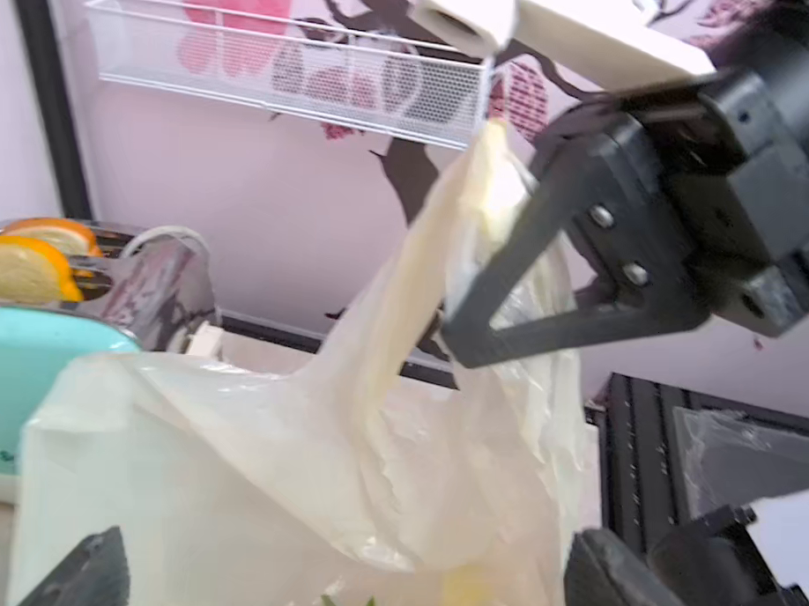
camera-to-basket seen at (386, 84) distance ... 0.619m
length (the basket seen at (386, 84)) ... 0.465m
